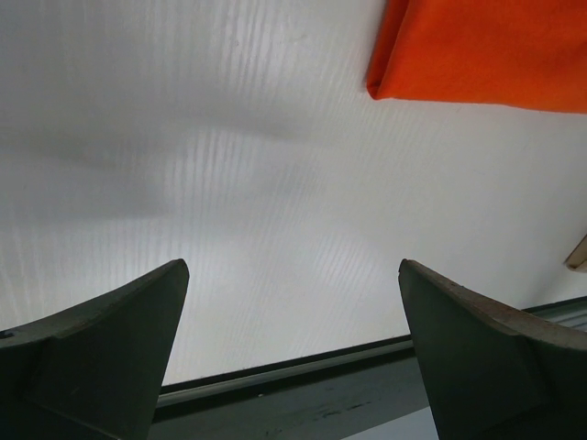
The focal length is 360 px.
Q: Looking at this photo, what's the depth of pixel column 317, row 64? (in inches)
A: 6.1 inches.
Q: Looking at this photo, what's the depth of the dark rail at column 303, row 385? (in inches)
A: 12.2 inches.
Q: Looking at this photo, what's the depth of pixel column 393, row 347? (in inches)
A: 13.9 inches.
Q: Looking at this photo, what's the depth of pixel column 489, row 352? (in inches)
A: 3.1 inches.
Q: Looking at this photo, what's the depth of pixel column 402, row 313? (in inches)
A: 12.5 inches.
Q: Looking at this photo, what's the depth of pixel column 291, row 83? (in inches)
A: 6.1 inches.
